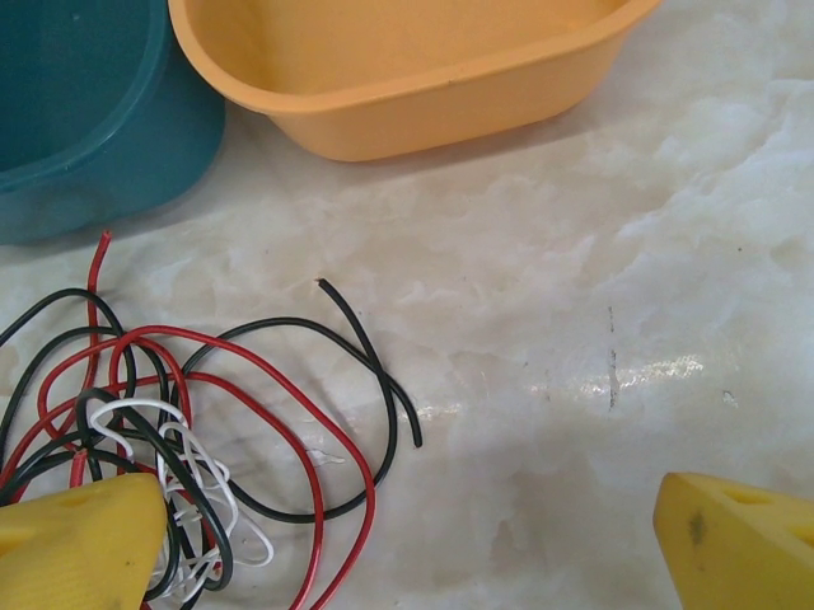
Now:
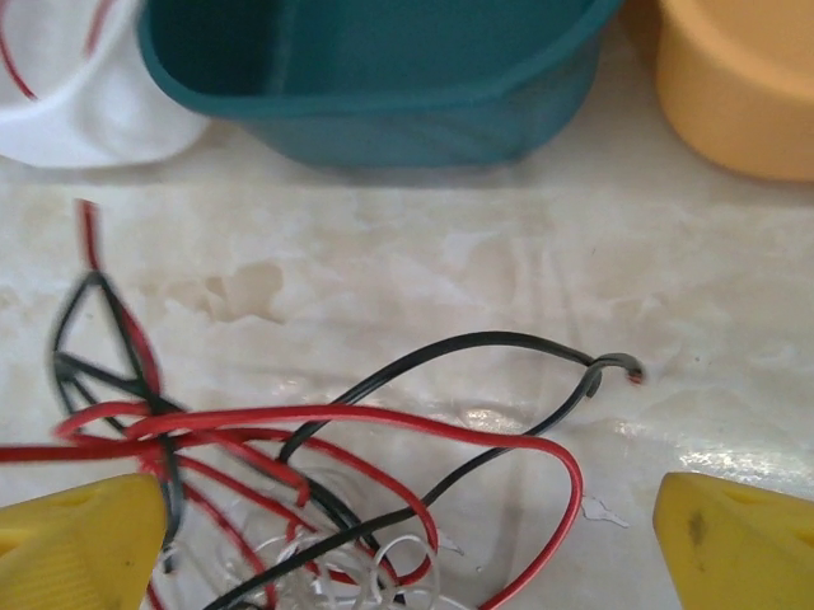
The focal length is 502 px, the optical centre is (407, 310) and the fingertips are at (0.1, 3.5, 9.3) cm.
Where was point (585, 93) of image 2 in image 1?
[221, 129]
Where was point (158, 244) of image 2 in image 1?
out of view
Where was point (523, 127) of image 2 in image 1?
[156, 171]
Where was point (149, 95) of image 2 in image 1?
out of view
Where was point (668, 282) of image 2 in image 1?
[326, 260]
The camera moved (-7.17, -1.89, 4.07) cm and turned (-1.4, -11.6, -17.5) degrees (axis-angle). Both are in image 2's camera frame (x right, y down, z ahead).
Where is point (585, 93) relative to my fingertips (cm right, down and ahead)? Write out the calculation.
Match in image 1: (221, 129)
Lens distortion: small
Without the rotation = (221, 129) rotated by (1.4, 11.6, 17.5) degrees = (389, 92)
Disparity in x = 389 - 585 = -196 px
Pixels from centre = 389 - 407 = -18 px
Depth = (focal length * move right - pixels from centre * move ahead) / disparity = (502 * (-7.17) - (-18) * 4.07) / (-196) = (-3599.34 - (-73.26)) / (-196) = -3526.08 / (-196) = 18.0 cm
Right of the camera ≈ 6.5 cm
Down from the camera ≈ -7.9 cm
From the fingertips = (right, down, depth) - fingertips = (6.5, -7.9, 18.0) - (0.1, 3.5, 9.3) = (6.4, -11.4, 8.7) cm
Between the fingers? no
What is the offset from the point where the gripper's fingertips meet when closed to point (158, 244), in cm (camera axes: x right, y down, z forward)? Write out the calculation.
Match in image 1: out of view, so can't triangulate
Depth by eye ≈ 23.7 cm
Right of the camera = (x - centre x) * depth / focal length = (158 - 407) * 23.7 / 502 = -11.8 cm
Down from the camera = (y - centre y) * depth / focal length = (244 - 310) * 23.7 / 502 = -3.1 cm
From the fingertips = (right, down, depth) - fingertips = (-11.8, -3.1, 23.7) - (0.1, 3.5, 9.3) = (-11.9, -6.6, 14.4) cm
Between the fingers? no
